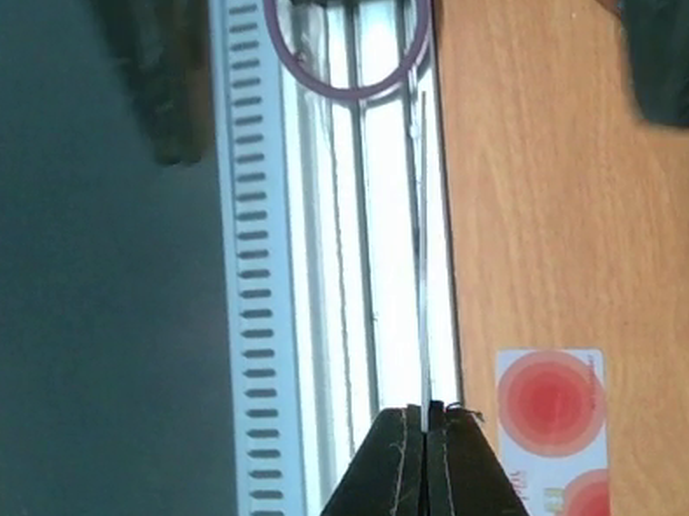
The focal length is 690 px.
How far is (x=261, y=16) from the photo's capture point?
1.291 ft

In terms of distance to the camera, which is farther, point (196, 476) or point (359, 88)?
point (196, 476)

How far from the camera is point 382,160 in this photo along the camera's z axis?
1.224 ft

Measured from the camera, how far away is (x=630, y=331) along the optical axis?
1.086ft

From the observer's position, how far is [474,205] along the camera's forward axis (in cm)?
35.7

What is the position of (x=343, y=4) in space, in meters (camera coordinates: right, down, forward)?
(-0.001, -0.142, 0.377)

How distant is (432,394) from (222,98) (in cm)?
20.5

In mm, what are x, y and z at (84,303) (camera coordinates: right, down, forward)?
(-155, 26, 436)

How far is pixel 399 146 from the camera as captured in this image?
1.212 feet

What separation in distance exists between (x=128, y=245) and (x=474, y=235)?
0.680ft

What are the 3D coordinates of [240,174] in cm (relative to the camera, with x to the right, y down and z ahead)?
(-5.9, -4.8, 40.0)

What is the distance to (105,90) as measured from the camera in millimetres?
430

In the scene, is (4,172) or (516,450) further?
(4,172)

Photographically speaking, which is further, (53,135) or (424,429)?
(53,135)

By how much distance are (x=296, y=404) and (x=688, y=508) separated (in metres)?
0.20

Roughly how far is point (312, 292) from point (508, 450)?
0.434ft

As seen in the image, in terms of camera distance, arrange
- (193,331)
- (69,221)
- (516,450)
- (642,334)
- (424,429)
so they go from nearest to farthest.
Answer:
(424,429), (642,334), (516,450), (193,331), (69,221)

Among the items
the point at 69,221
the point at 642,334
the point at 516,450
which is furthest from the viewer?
the point at 69,221

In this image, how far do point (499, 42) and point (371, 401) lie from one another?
0.20 metres

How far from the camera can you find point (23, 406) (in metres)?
0.45

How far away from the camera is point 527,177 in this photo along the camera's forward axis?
1.138ft

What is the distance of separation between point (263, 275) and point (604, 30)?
0.742ft

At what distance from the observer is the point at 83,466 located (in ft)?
1.44
